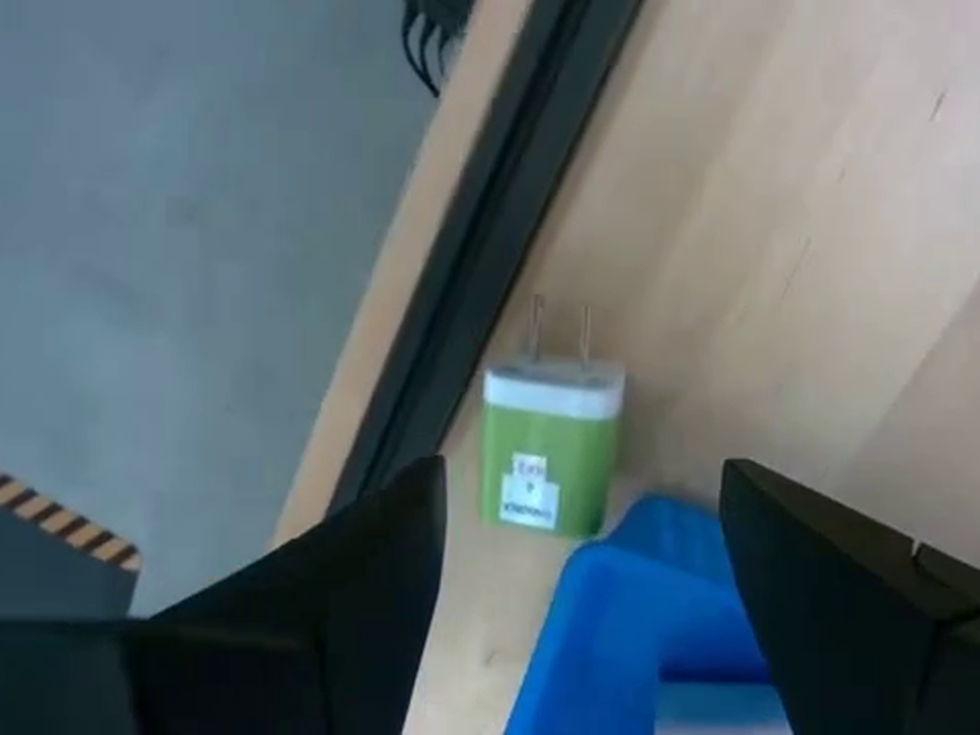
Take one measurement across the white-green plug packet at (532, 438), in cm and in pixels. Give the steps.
True size ≈ 3.2 cm
Edge pixels: (481, 431), (615, 450)
Size in the image = √((615 - 481)² + (450 - 431)²) = 135 px
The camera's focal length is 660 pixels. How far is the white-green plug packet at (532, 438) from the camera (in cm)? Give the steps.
Depth = focal length × true size / size in the image = 660 × 3.2 / 135 = 15.6 cm
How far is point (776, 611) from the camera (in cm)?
8.5
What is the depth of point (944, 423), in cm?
16.2
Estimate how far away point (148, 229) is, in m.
1.00
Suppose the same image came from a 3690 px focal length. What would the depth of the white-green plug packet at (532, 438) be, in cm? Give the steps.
Depth = focal length × true size / size in the image = 3690 × 3.2 / 135 = 87.5 cm
